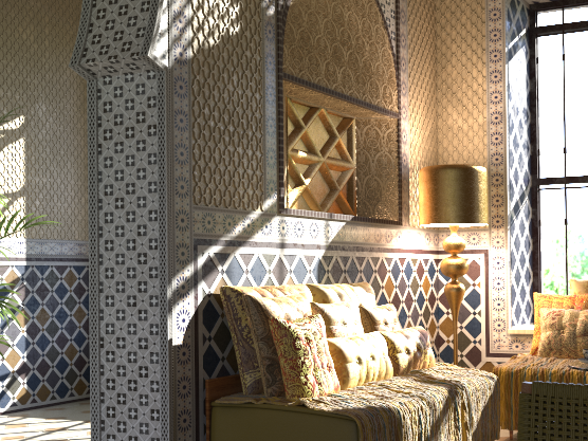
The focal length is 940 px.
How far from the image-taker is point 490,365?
34.4 ft

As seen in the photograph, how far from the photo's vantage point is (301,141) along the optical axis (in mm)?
8875

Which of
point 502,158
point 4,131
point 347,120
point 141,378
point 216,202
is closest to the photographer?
point 141,378

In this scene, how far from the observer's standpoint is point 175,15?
6.81m

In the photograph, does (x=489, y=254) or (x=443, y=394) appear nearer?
(x=443, y=394)

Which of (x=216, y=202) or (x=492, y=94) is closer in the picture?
(x=216, y=202)

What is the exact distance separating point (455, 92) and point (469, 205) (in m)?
1.82

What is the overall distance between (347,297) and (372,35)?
287cm

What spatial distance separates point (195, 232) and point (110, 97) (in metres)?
1.12

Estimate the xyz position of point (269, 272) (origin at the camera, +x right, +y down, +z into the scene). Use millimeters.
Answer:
(-200, 427, 7728)

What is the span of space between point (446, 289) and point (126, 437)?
14.2 ft

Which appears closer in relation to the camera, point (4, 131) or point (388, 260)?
point (388, 260)

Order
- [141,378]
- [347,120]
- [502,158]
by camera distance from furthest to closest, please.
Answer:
[502,158] → [347,120] → [141,378]

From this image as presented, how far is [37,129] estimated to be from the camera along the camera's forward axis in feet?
41.3

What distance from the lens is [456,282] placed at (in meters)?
9.87

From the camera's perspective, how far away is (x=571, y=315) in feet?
30.6

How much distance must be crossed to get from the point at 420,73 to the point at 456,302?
105 inches

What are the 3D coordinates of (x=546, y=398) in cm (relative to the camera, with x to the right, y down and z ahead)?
(104, 73, 375)

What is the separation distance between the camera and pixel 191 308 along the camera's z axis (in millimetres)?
6823

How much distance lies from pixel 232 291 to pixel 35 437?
4.17 m

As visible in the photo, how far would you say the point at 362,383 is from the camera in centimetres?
736

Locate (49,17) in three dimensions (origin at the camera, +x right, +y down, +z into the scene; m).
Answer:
(-3.19, -2.65, 12.85)

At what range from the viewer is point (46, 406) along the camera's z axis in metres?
12.4
